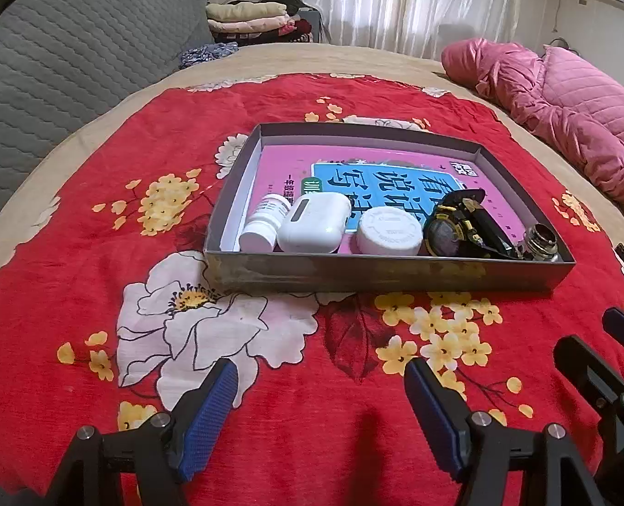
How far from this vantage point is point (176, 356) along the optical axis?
5.52 inches

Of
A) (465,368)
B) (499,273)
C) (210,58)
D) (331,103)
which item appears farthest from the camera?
(210,58)

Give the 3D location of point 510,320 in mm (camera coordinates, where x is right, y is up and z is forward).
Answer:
(153, -48, 173)

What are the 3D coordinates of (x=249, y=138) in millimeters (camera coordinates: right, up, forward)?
(-68, 126, 286)

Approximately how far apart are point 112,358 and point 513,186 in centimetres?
40.8

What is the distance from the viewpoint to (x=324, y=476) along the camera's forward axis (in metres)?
0.106

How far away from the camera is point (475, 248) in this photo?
6.69 inches

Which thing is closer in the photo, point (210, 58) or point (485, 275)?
point (485, 275)

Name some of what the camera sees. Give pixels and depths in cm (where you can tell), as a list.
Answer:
- shallow grey box (371,277): 17.8 cm
- white round lid (388,238): 19.3 cm
- small white bottle (263,221): 19.3 cm
- red cloth (95,251): 20.6 cm
- pink quilted duvet (601,131)
- brass metal ring (540,241)

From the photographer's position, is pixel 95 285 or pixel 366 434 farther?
pixel 95 285

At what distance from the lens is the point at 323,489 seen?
0.101 meters

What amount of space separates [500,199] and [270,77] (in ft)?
1.840

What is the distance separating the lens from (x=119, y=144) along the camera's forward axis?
13.84 inches

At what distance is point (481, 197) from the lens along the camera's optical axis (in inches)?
10.27

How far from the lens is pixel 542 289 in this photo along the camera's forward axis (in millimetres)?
192

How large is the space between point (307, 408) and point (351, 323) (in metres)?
0.064

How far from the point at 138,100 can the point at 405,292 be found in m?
0.824

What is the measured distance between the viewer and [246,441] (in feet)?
0.385
